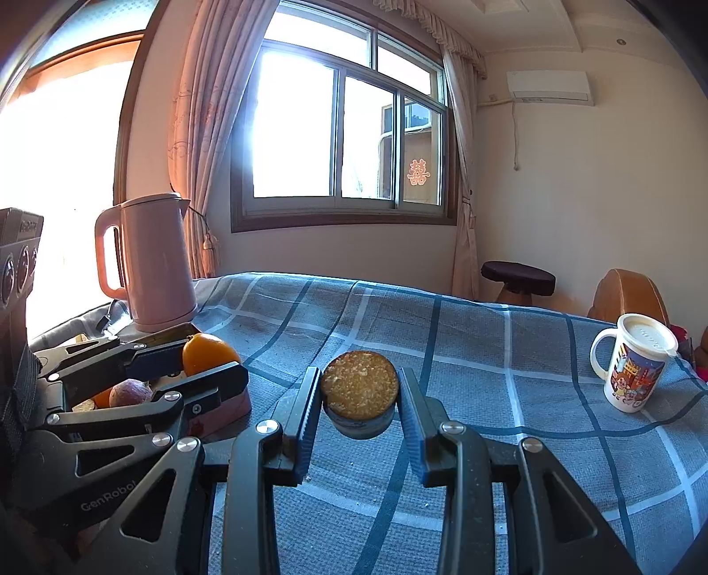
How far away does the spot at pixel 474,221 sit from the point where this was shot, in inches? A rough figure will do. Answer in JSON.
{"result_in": 85}

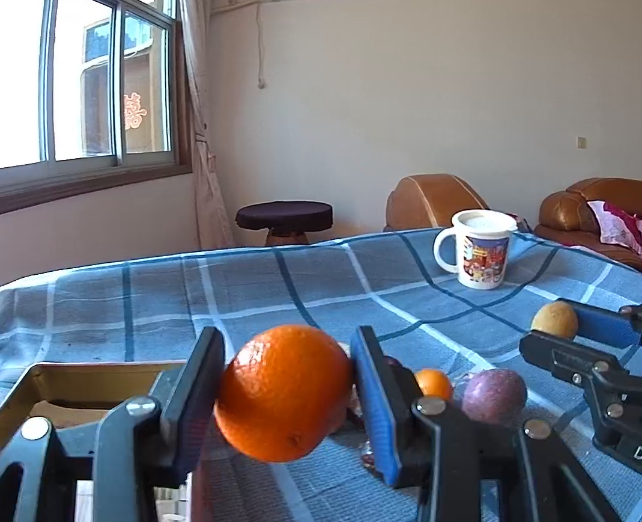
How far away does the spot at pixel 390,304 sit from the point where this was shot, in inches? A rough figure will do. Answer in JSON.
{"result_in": 18}

